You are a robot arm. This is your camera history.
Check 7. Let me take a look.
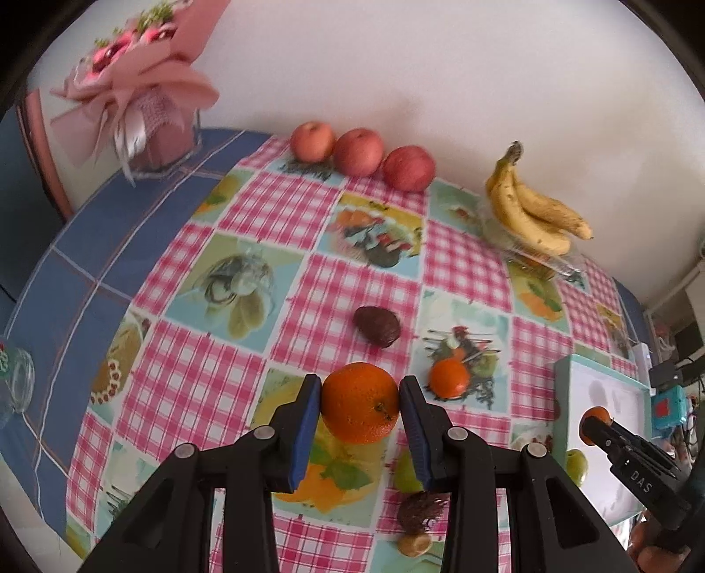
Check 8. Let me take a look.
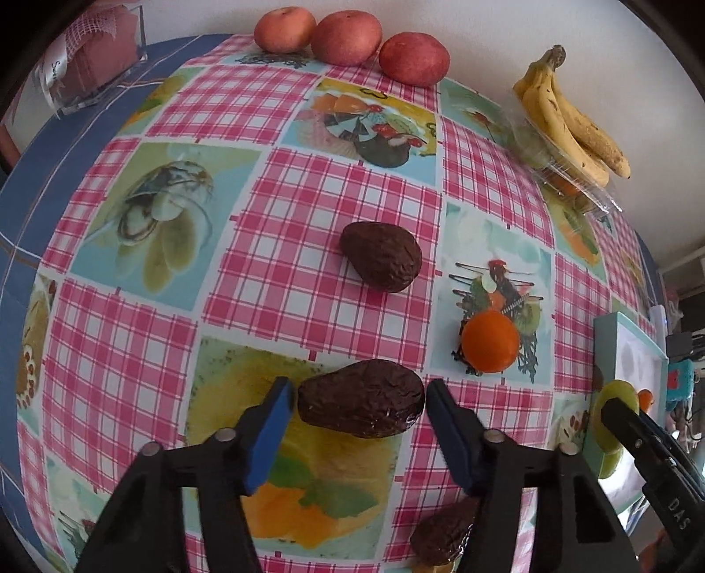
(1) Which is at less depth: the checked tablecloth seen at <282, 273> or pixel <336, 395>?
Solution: pixel <336, 395>
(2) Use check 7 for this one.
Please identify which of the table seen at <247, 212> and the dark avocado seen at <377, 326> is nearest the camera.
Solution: dark avocado
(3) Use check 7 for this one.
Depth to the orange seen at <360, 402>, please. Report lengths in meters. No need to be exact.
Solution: 0.11
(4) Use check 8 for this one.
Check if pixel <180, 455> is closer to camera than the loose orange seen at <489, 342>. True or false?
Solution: True.
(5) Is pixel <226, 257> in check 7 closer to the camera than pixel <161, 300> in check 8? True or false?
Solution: False.
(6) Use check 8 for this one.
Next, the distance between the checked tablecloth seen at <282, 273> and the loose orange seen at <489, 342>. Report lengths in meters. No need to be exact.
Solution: 0.12
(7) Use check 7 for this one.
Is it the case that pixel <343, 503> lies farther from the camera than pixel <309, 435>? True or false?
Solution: True.
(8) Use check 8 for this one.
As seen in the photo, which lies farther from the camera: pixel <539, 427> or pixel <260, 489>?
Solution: pixel <539, 427>
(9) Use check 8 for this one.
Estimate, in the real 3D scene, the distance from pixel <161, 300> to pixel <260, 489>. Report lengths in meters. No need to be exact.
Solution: 0.11
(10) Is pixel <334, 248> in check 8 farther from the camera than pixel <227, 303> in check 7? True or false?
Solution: False.
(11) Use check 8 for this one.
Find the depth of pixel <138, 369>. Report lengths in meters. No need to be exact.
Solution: 0.11
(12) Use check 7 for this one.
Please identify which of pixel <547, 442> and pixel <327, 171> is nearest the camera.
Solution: pixel <547, 442>
